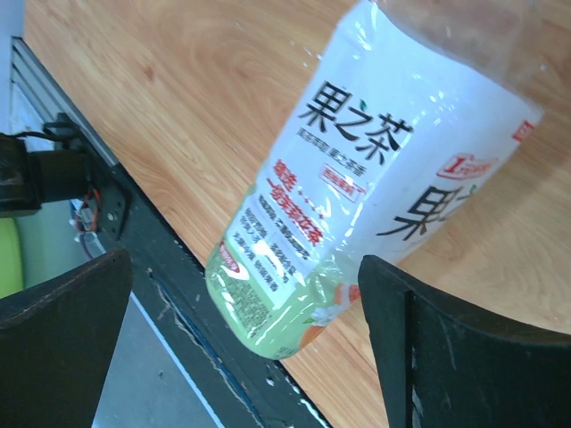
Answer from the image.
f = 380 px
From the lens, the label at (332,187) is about 16.0 cm away.
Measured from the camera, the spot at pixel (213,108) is 30.8 cm away.
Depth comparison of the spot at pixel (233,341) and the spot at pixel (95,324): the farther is the spot at pixel (233,341).
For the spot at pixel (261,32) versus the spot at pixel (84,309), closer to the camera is the spot at pixel (84,309).
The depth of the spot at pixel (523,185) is 18.4 cm.
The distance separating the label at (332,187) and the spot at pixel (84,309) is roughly 10.1 cm.
